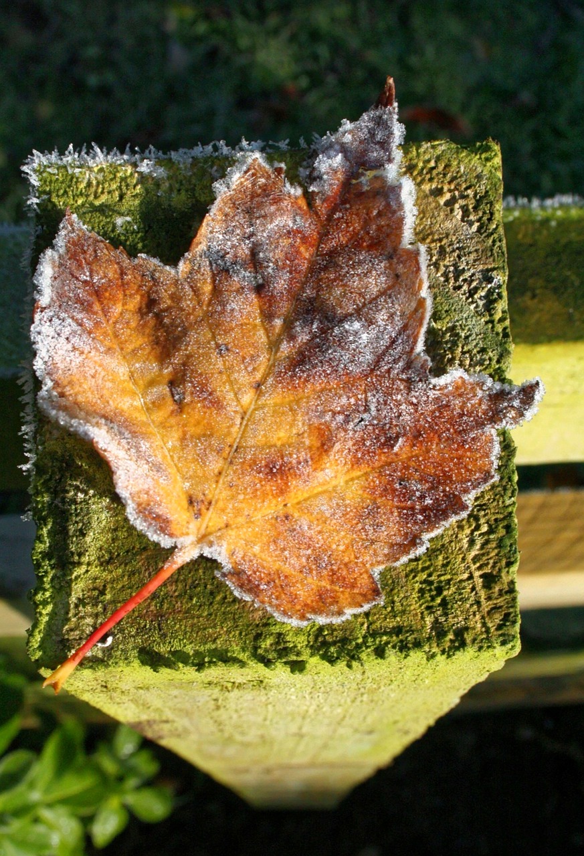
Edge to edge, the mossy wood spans 10 centimeters.
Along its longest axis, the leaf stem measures 4 centimeters.
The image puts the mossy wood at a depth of 19 centimeters.
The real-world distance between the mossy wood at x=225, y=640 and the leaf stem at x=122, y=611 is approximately 2 centimeters.
